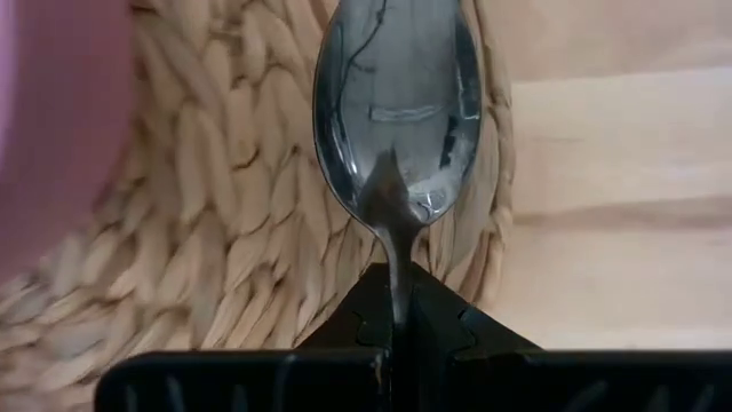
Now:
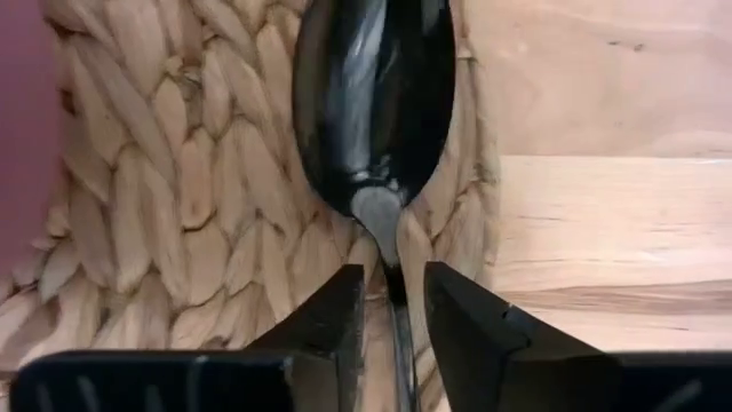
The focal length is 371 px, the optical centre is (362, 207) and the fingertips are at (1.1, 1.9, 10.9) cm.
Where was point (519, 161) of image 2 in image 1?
[532, 88]
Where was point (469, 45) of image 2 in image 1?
out of view
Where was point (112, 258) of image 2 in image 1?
[178, 195]
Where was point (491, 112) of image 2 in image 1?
[498, 40]
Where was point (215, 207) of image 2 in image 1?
[259, 146]
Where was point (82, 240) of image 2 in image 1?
[154, 182]
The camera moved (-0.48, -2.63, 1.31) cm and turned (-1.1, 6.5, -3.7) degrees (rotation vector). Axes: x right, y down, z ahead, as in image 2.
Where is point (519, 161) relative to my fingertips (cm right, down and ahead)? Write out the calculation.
Same point in image 1: (532, 88)
Lens distortion: small
Without the rotation = (532, 88) rotated by (1.1, -6.5, 3.7) degrees = (491, 95)
Shift in y = 95 − 161 = -66 px
Pixels from centre = 95 − 207 = -112 px
Depth = (focal length × move down − pixels from centre × move ahead) / shift = (371 × (-2.63) − (-112) × 1.31) / (-66) = (-975.73 − (-146.72)) / (-66) = -829.01 / (-66) = 12.6 cm
Right of the camera = (x − centre x) × depth / focal length = (519 − 362) × 12.6 / 371 = 5.3 cm
Down from the camera = (y − centre y) × depth / focal length = (161 − 207) × 12.6 / 371 = -1.6 cm
Offset = (right, down, depth) − fingertips = (5.3, -1.6, 12.6) − (1.1, 1.9, 10.9) = (4.2, -3.5, 1.7) cm
Is that point where the fingertips would close? no
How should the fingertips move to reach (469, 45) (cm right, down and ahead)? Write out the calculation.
Same point in image 1: out of view, so can't triangulate
Depth ≈ 11.3 cm
Right of the camera = (x − centre x) × depth / focal length = (469 − 362) × 11.3 / 371 = 3.3 cm
Down from the camera = (y − centre y) × depth / focal length = (45 − 207) × 11.3 / 371 = -4.9 cm
Offset = (right, down, depth) − fingertips = (3.3, -4.9, 11.3) − (1.1, 1.9, 10.9) = (2.2, -6.8, 0.4) cm
Is that point where the fingertips would close? no
